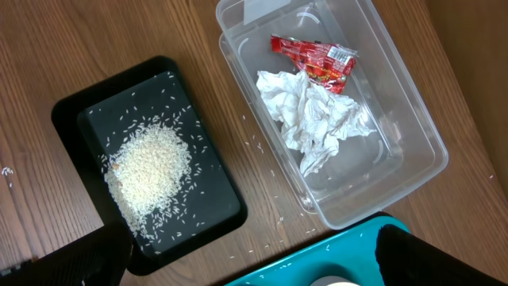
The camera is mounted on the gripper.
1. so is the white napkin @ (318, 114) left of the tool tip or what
No
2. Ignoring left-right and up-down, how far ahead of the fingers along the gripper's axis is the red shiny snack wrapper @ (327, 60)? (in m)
0.332 metres
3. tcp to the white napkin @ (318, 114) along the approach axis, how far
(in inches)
11.5 inches
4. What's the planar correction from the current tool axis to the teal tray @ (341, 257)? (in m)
0.141 metres to the right, 0.276 metres down
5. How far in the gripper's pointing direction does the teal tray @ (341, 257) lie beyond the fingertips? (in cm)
22.3 centimetres
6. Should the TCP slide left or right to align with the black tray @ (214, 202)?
Left
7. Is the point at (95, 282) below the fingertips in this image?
Yes
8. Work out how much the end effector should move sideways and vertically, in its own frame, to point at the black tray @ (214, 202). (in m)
0.063 metres to the left, 0.187 metres down
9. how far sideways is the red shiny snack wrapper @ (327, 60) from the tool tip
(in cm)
10.9 centimetres to the right
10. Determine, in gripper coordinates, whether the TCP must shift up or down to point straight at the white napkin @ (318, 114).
Down
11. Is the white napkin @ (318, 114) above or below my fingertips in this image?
Above
